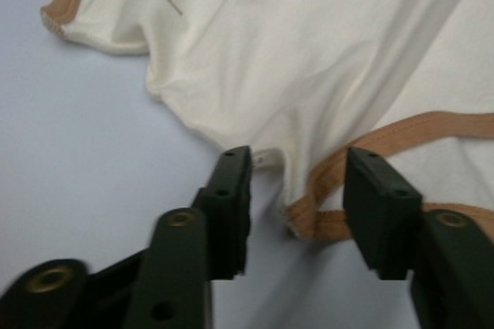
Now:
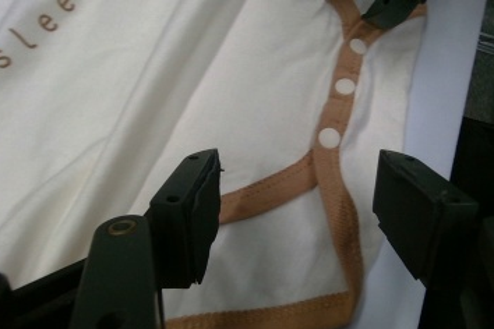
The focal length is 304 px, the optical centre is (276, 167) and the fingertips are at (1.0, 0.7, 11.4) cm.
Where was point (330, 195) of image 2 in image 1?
out of view
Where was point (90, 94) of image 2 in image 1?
[348, 1]
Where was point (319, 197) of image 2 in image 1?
out of view
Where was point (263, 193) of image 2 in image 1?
out of view
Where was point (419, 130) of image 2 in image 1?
out of view
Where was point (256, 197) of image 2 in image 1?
out of view
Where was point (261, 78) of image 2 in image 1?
out of view
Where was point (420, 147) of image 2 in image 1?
out of view
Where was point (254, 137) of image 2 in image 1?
out of view
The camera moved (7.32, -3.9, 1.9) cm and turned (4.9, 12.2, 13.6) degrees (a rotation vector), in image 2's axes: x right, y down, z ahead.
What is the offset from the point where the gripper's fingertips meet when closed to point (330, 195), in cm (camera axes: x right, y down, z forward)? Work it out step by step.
Same point in image 1: out of view, so can't triangulate
Depth ≈ 12.3 cm
Right of the camera = (x - centre x) * depth / focal length = (330 - 276) * 12.3 / 304 = 2.2 cm
Down from the camera = (y - centre y) * depth / focal length = (195 - 167) * 12.3 / 304 = 1.1 cm
From the fingertips = (right, down, depth) - fingertips = (2.2, 1.1, 12.3) - (1.0, 0.7, 11.4) = (1.2, 0.4, 0.9) cm
Between the fingers? maybe
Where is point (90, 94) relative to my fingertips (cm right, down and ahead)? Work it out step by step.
Same point in image 1: (348, 1)
Lens distortion: small
With the camera's turn undone = (348, 1) rotated by (-4.9, -12.2, -13.6) degrees = (245, 31)
Shift in x = 245 - 90 = 155 px
Pixels from centre = 245 - 276 = -31 px
Depth = (focal length * move right - pixels from centre * move ahead) / shift = (304 * 7.32 - (-31) * 1.9) / 155 = (2225.28 - (-58.9)) / 155 = 2284.18 / 155 = 14.7 cm
Right of the camera ≈ -9.1 cm
Down from the camera ≈ -3.6 cm
From the fingertips = (right, down, depth) - fingertips = (-9.1, -3.6, 14.7) - (1.0, 0.7, 11.4) = (-10.1, -4.3, 3.3) cm
Between the fingers? no
